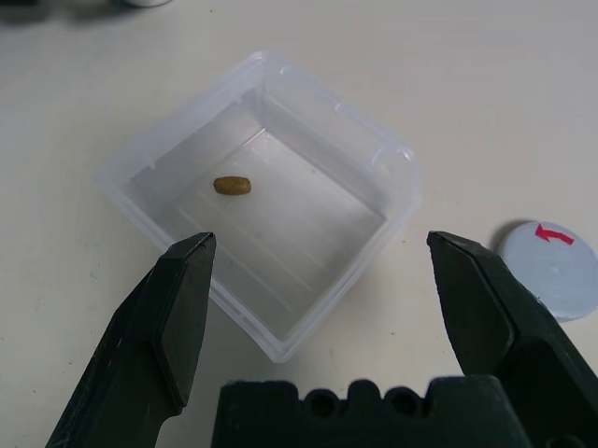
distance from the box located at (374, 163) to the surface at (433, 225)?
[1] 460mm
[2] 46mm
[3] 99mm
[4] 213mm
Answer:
2
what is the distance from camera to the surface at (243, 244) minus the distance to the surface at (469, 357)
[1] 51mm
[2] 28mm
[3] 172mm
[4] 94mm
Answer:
4
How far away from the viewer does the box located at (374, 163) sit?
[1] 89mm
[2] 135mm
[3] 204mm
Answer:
3
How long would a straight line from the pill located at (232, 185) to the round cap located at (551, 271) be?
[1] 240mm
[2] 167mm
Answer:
2
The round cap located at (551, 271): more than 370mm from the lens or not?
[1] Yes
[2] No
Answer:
2
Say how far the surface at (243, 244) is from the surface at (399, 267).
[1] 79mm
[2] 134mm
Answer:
1
